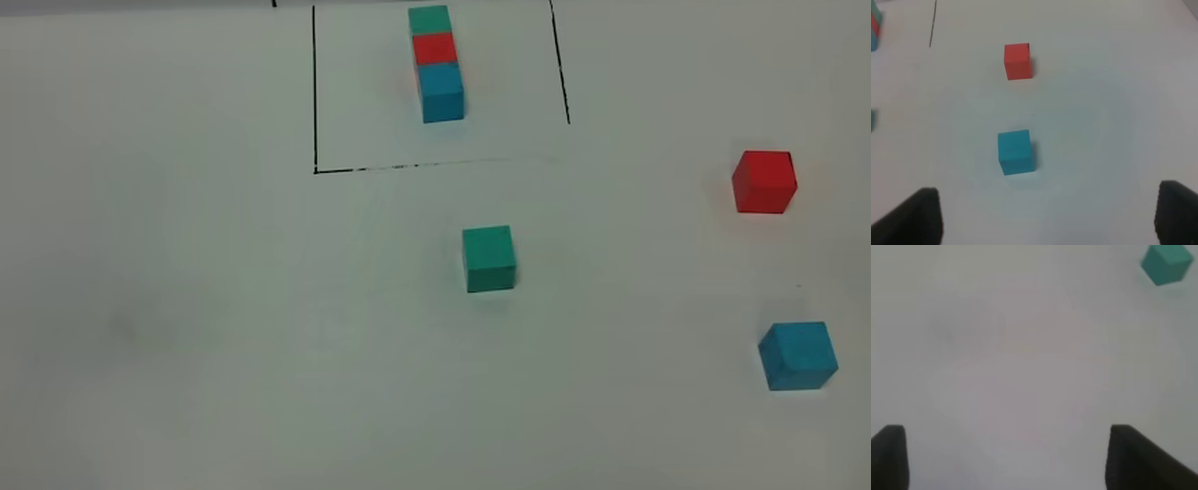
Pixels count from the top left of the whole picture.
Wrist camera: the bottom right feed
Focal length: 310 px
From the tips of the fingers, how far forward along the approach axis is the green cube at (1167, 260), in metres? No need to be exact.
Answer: Around 0.33 m forward.
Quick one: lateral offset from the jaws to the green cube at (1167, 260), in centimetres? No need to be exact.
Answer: It comes to 23 cm to the right.
